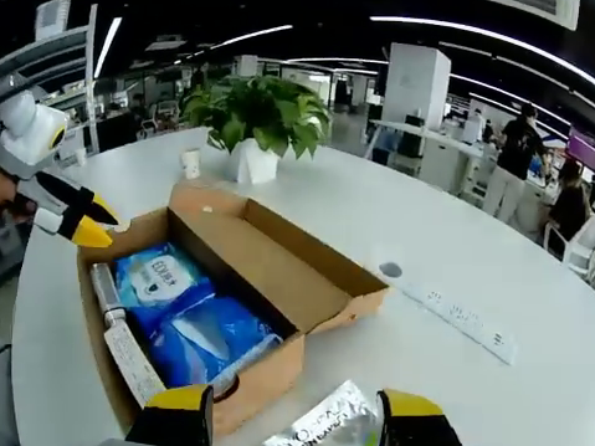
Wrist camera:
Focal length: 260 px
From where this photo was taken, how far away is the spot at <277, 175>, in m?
0.776
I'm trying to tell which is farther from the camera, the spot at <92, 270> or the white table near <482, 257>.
white table near <482, 257>
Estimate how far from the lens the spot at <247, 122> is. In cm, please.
58.2
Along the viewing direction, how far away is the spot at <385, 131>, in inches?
147.7
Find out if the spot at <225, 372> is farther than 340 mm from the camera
no
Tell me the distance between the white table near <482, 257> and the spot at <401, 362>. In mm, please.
380
